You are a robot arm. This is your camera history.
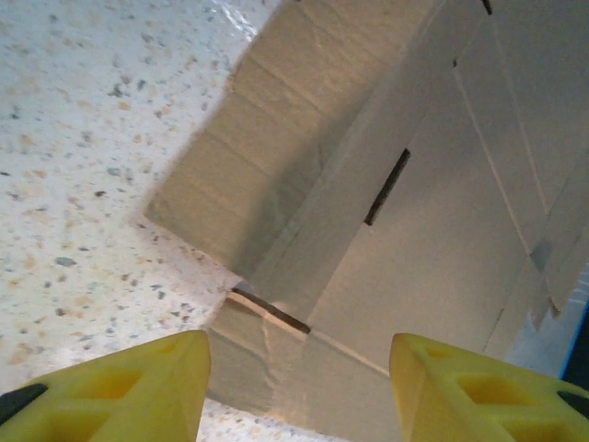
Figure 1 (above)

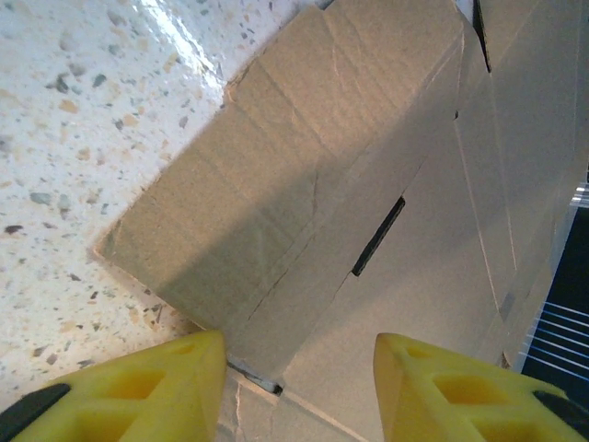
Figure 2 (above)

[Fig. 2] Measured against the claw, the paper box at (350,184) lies right.
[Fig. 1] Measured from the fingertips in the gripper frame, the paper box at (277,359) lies 0.9cm to the left, 4.0cm down and 3.3cm forward.
